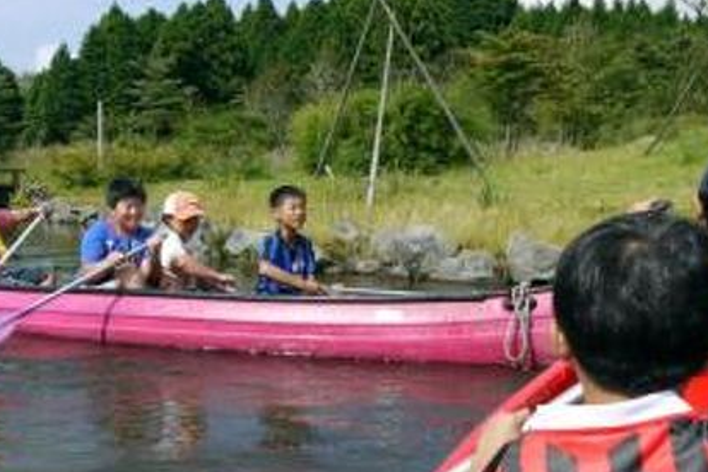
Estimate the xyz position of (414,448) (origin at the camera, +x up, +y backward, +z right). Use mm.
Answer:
(-1157, -6895, 330)

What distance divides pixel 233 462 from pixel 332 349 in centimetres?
277

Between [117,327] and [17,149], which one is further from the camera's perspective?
[17,149]

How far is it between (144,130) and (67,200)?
15.8m

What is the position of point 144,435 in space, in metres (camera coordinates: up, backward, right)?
(-1.13, -7.18, -1.19)

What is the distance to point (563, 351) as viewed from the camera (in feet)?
6.79

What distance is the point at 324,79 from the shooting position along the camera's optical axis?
132 ft

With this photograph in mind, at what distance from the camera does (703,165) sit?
75.9 feet

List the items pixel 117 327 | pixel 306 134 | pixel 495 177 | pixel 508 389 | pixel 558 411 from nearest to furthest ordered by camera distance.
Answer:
pixel 558 411 → pixel 508 389 → pixel 117 327 → pixel 495 177 → pixel 306 134

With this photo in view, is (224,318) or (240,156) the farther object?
(240,156)

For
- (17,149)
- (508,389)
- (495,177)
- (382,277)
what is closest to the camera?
(508,389)

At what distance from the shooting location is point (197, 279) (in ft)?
33.9

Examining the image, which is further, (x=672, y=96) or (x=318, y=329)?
(x=672, y=96)

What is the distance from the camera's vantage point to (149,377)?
8930 mm

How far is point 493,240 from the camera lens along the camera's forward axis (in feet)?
51.1

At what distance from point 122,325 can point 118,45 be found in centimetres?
4264

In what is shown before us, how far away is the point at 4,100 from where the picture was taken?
53.4 meters

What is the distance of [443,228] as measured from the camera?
16.2 meters

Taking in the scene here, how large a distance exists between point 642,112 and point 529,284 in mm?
27495

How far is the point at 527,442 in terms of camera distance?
78.7 inches

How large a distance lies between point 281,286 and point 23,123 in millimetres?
46358

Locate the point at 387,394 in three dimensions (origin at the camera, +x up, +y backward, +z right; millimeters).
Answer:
(-1030, -8268, 217)

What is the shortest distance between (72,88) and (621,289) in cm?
5098
